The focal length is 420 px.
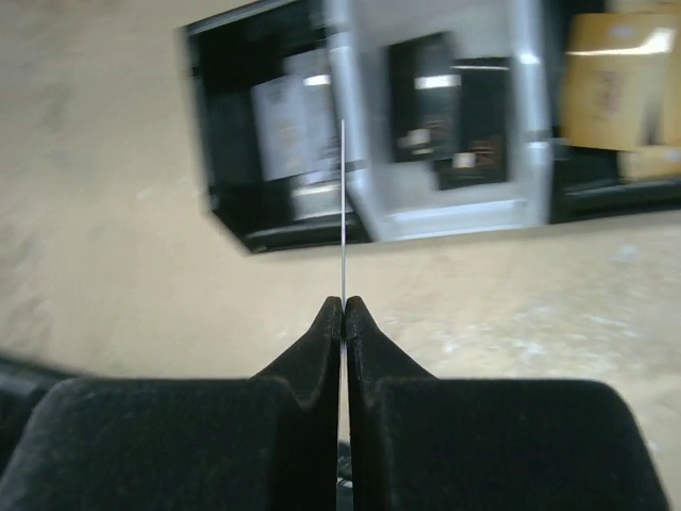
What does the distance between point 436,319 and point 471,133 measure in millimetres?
153

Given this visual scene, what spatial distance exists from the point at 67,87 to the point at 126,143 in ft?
0.336

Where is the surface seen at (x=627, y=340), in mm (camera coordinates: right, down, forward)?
(209, 59, 309)

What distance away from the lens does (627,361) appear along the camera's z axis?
311 millimetres

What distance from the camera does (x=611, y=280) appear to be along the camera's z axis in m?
0.307

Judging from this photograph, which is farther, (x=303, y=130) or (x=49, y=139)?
(x=49, y=139)

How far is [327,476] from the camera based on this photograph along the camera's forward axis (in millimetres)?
70

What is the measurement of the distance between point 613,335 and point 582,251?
0.068 meters

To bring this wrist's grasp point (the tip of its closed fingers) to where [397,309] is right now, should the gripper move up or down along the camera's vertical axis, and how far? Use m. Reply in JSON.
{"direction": "down", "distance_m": 0.026}

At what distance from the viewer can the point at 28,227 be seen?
509 mm

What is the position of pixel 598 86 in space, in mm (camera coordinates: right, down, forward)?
(171, -119, 281)

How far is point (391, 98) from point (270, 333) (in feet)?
0.798

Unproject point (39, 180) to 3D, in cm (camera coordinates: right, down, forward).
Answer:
(-36.7, -9.6, 49.2)

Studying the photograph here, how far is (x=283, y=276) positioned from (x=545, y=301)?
0.228 m

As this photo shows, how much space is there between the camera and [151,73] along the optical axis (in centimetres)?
41.9

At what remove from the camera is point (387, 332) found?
37.1 cm

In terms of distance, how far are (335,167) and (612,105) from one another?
0.206 m

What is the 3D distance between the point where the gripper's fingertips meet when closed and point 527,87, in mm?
181

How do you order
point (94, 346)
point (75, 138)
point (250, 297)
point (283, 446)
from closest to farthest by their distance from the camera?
1. point (283, 446)
2. point (250, 297)
3. point (75, 138)
4. point (94, 346)

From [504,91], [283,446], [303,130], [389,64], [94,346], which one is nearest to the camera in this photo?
[283,446]

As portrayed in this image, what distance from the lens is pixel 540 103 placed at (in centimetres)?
23.7

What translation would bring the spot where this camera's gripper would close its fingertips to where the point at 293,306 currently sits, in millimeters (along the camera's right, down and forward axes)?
(-51, 27, 250)

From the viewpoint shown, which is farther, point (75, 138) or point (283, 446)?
point (75, 138)

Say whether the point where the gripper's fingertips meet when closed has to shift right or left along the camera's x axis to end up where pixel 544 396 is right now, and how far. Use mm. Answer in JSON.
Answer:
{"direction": "right", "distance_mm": 17}

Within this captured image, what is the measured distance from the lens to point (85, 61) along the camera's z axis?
44.5cm

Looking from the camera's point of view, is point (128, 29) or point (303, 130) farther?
point (128, 29)

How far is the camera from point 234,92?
350mm
